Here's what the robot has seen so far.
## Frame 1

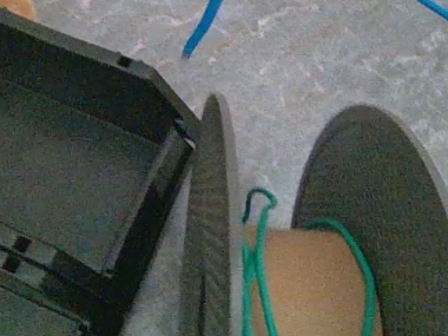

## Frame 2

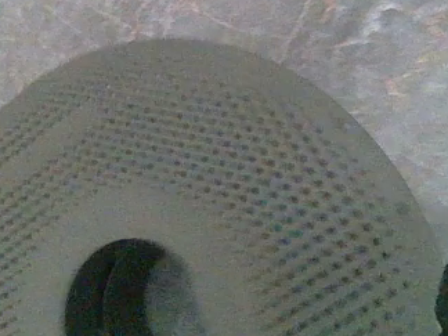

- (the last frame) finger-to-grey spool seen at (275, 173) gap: 0.087m
